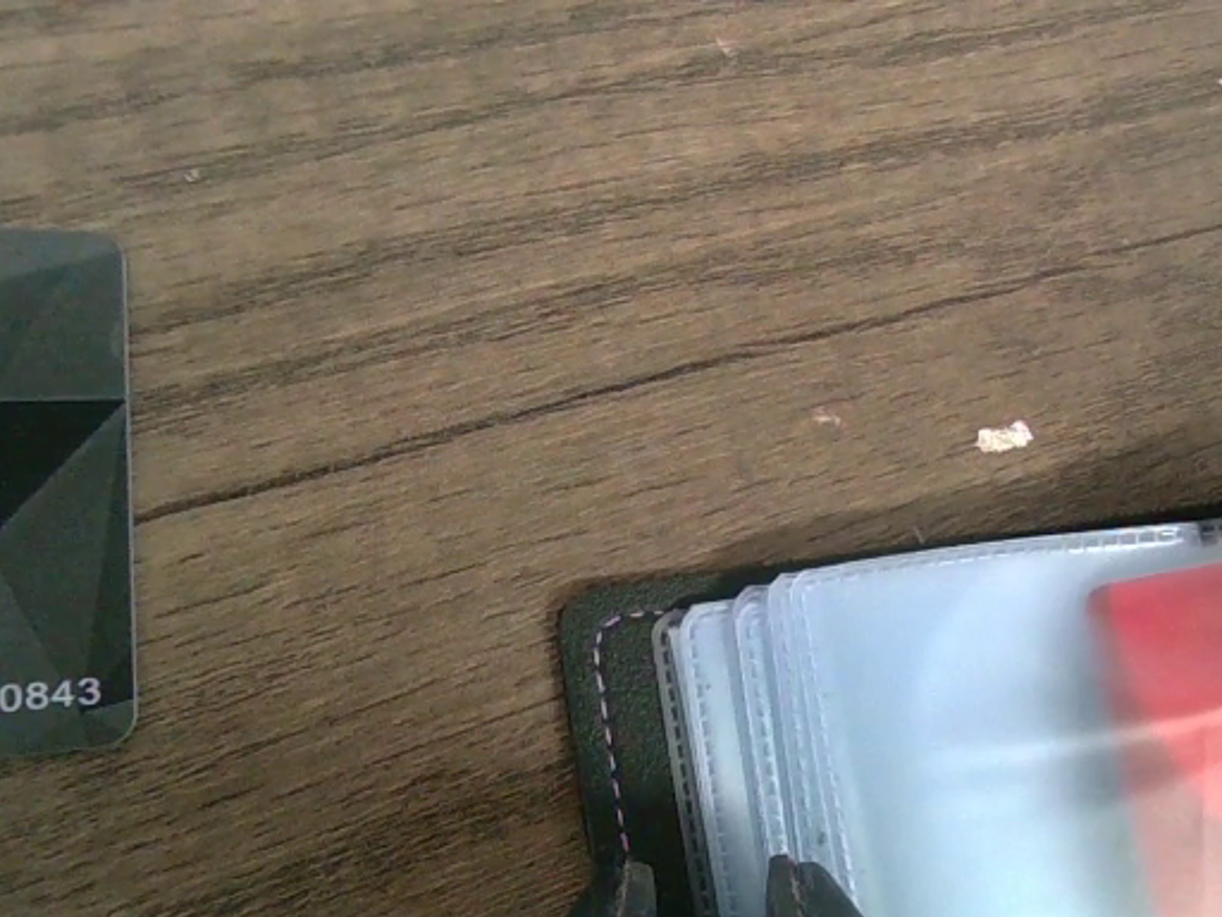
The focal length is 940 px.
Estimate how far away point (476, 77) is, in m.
0.11
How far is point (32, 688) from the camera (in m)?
0.09
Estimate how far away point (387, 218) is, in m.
0.11
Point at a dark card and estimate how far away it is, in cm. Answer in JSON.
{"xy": [32, 376], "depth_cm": 9.4}
